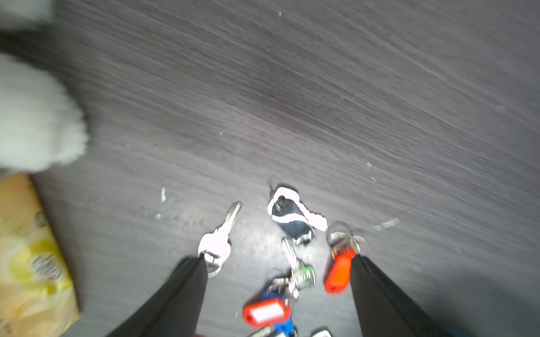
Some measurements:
If the red tag at [339, 274] and the bare silver key at [218, 236] got mixed up and traded places, where would the bare silver key at [218, 236] sit relative to the red tag at [339, 274] afterward, left or right? right
Splitting the image with a vertical line between the red tag at [339, 274] and the bare silver key at [218, 236], is the bare silver key at [218, 236] in the right or left part? left
